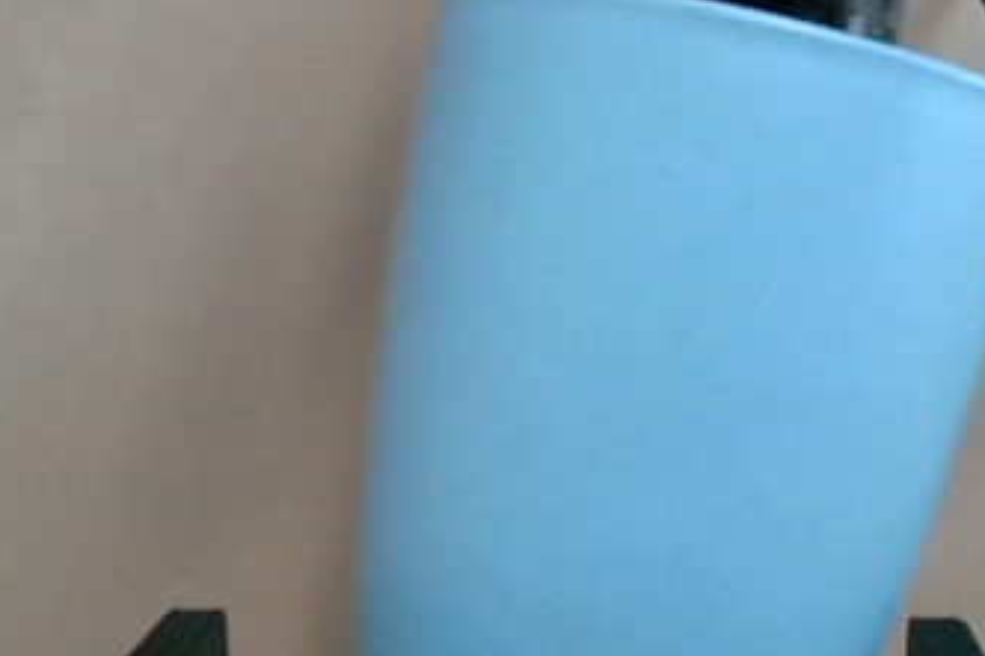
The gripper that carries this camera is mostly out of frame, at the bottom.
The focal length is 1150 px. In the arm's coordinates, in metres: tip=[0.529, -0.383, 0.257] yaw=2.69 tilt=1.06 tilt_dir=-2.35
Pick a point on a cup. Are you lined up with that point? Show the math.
Cup: pixel (666, 485)
Going straight down, the gripper lands at: (572, 634)
Error right in the image ≈ -0.007 m (measured in the arm's xy plane; from this camera angle, the point appears right of the landing spot)
Error up in the image ≈ -0.002 m
Image right, in the arm's axes = (cos(yaw), sin(yaw)) = (cos(2.69), sin(2.69)) = (-0.900, 0.436)
Image up, in the arm's axes = (-sin(yaw), cos(yaw)) = (-0.436, -0.900)
Move = error right × image right + error up × image up = -0.007 × (-0.900, 0.436) + (-0.002) × (-0.436, -0.900) = (0.007, -0.001) m
New position = tip + move = (0.529, -0.383) + (0.007, -0.001) = (0.536, -0.384) m
Distance to move = √(0.007² + (-0.001)²) = 0.007 m
Lined up (within 0.02 m)? 0.007 < 0.02, so yes
